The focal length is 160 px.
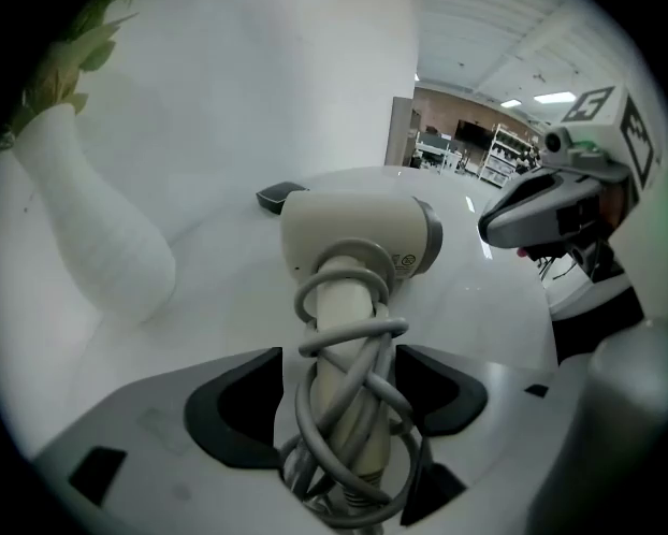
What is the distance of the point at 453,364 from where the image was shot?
6.4cm

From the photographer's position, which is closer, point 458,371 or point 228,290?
point 458,371

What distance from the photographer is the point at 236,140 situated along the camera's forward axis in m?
0.215

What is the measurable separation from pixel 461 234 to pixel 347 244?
0.720 ft

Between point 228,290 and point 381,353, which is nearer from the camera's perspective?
point 381,353

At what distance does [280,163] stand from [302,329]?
1.199ft

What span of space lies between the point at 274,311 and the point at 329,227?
82mm

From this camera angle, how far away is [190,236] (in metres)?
0.183

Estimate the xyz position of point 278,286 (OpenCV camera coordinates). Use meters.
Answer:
(-0.050, 0.017, 0.142)

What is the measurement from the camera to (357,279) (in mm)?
100

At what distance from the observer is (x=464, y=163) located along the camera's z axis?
2.307 m

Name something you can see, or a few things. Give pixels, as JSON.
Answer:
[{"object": "grey cord", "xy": [306, 297]}, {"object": "white vase", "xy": [89, 242]}]

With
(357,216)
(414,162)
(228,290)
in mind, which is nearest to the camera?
(357,216)

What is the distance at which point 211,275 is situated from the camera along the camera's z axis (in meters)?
0.145

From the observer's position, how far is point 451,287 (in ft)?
0.483

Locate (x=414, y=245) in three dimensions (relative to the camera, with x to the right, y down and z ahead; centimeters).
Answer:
(6.0, -1.7, 11.3)

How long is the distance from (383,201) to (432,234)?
48 millimetres

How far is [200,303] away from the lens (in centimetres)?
12.5
